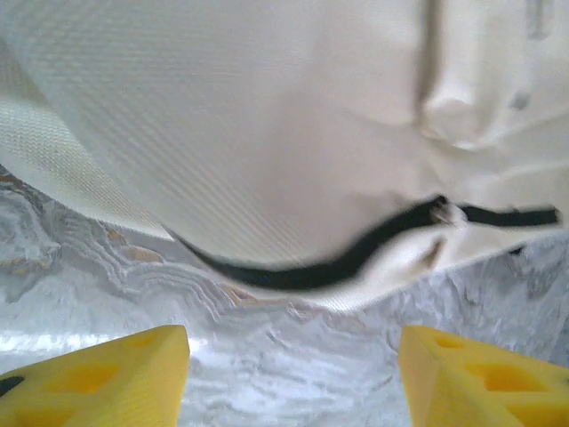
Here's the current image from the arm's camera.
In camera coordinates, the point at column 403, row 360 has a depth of 9 cm.
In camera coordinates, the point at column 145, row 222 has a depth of 13 cm.
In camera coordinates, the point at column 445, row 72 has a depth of 14 cm.
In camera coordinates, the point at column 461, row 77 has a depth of 14 cm.
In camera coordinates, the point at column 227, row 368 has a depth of 18 cm.
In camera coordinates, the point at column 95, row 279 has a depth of 13 cm.
